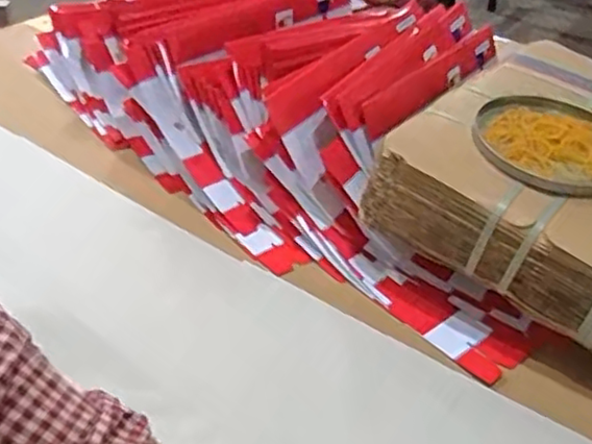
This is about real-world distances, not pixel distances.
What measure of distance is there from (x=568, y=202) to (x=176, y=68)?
52.4 centimetres

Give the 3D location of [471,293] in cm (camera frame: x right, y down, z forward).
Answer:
(19.5, 7.9, 73.2)

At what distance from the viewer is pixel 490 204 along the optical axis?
639 millimetres

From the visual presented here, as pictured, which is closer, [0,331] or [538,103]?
[0,331]

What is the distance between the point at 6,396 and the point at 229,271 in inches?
16.67

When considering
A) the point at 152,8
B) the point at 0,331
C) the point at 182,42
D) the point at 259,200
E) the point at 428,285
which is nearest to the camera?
the point at 0,331

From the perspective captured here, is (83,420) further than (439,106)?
No

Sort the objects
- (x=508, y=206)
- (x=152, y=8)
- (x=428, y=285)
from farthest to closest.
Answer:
(x=152, y=8) → (x=428, y=285) → (x=508, y=206)

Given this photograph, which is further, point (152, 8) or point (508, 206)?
point (152, 8)

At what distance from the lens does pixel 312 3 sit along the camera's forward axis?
3.352 feet

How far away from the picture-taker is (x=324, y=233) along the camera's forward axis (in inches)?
31.00

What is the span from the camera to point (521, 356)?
2.208 ft

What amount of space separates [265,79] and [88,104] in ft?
1.16

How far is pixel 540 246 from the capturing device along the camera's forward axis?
607mm

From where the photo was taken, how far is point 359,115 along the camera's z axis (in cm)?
76.6

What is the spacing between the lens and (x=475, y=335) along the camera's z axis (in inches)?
27.45

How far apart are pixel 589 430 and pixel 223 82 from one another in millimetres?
577

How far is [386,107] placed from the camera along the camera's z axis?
844 millimetres

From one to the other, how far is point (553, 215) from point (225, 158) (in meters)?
0.42

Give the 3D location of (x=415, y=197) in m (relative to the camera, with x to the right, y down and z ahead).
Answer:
(0.121, -0.025, 0.672)

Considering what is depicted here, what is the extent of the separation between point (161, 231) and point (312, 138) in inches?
8.87

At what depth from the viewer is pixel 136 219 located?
0.86 meters

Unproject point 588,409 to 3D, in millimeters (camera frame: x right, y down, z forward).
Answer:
(279, 179, 625)
